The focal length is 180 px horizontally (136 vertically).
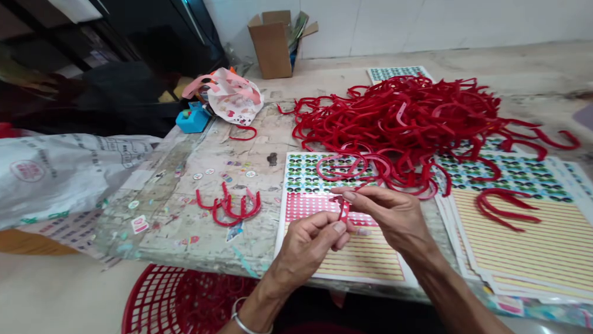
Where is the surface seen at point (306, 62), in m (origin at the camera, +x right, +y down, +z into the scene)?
(0.053, -0.753, 0.938)

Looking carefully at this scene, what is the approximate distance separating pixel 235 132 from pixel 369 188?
0.490 metres

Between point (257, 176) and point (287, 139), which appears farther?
point (287, 139)

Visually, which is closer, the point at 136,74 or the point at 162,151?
the point at 162,151

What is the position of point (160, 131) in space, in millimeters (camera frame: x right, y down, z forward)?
(-687, -238, 845)

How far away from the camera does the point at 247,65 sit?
96.6cm

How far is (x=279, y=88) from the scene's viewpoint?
76.5cm

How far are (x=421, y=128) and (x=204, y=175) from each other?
0.526 metres

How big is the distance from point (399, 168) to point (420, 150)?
0.078 metres

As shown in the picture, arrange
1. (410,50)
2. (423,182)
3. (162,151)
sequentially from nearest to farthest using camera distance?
1. (423,182)
2. (162,151)
3. (410,50)

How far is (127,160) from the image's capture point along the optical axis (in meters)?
0.735

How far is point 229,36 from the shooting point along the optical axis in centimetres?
83.5

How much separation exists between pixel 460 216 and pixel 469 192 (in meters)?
0.080

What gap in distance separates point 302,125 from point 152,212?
50.0 centimetres

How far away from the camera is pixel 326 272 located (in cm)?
34.1

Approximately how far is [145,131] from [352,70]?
109.6 cm

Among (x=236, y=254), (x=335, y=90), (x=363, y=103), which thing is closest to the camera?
(x=236, y=254)

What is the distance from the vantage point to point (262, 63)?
738 millimetres

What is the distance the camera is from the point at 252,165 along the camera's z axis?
19.82 inches

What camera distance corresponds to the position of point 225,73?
0.539m

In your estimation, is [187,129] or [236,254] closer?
[236,254]

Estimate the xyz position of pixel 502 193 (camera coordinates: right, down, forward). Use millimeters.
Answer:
(414, 67, 425)

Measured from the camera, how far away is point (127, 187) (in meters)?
0.484
